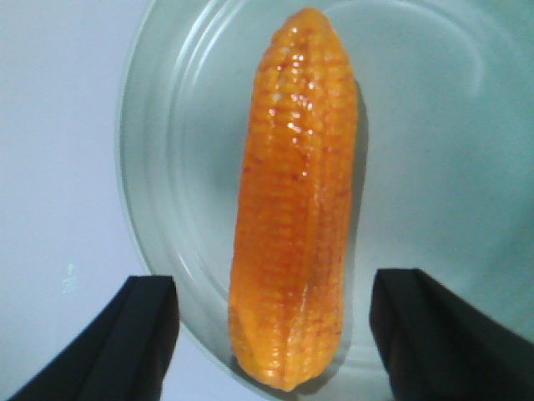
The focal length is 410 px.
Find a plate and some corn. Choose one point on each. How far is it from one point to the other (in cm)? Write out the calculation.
Plate: at (444, 205), depth ≈ 15.0 cm
Corn: at (294, 215), depth ≈ 13.3 cm
Offset in the image plane ≈ 5.6 cm
Depth offset = 15.0 − 13.3 = 1.7 cm
Total distance = √(offset in the image plane² + depth offset²) = √(5.6² + 1.7²) = 5.9 cm
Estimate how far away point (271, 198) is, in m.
0.137
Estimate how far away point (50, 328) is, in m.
0.262
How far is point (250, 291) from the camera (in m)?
0.144
